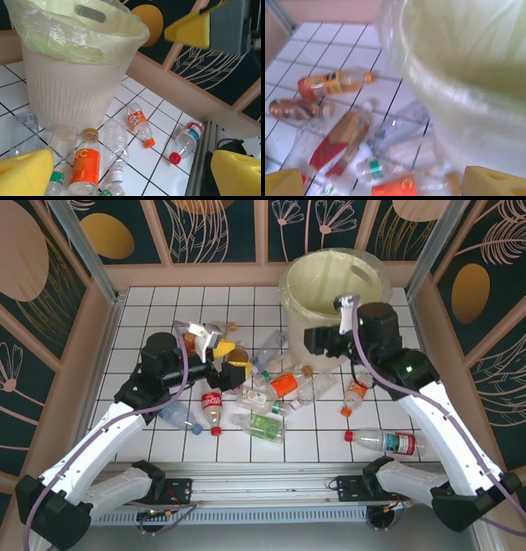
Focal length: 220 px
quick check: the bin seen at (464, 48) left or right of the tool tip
Right
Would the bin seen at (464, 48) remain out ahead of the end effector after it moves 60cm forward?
No
